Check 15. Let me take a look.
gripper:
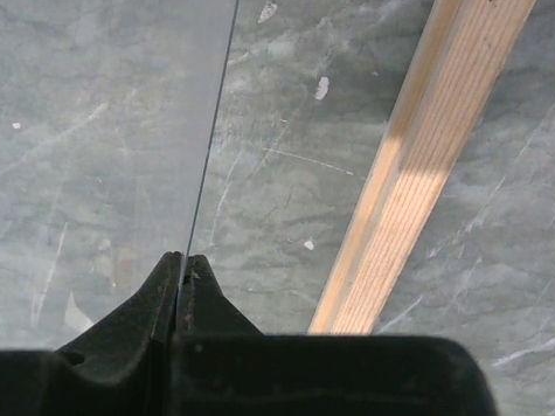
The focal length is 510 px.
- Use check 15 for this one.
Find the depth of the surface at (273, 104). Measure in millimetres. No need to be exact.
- 183 mm
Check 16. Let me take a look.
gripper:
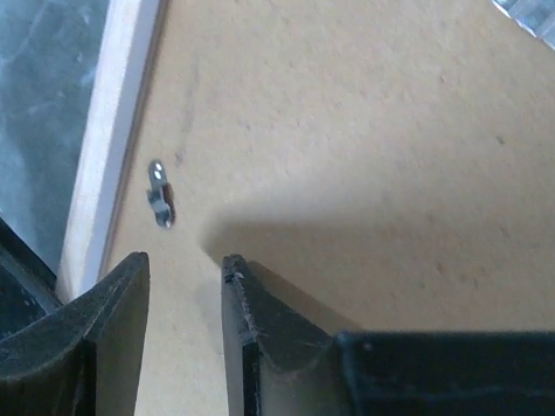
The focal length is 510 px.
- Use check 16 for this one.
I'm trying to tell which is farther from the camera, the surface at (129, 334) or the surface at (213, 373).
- the surface at (213, 373)
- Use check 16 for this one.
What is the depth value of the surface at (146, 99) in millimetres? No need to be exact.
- 169 mm
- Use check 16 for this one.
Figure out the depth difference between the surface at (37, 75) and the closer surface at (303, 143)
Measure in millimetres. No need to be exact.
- 81 mm
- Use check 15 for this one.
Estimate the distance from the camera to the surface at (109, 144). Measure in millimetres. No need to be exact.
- 202 mm
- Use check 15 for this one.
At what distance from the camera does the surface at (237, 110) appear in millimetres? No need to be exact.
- 186 mm
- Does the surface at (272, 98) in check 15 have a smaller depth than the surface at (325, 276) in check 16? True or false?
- false
